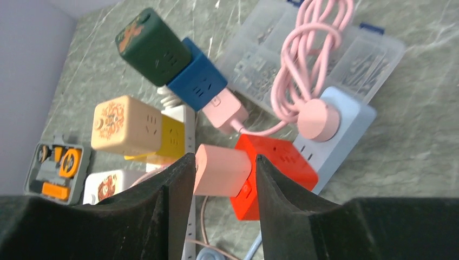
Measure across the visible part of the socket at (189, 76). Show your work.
Physical span ≈ 5.5 cm
Endpoints: (174, 92), (208, 59)
Span in pixels = √((208 − 174)² + (92 − 59)²) = 47 px
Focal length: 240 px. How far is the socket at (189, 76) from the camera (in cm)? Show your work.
Depth = focal length × physical span ÷ span in pixels = 240 × 5.5 ÷ 47 = 28.1 cm
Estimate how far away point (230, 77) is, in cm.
36.5
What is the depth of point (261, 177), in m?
0.110
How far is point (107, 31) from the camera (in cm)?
59.6
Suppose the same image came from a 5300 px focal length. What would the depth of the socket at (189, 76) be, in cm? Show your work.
Depth = focal length × physical span ÷ span in pixels = 5300 × 5.5 ÷ 47 = 620.2 cm
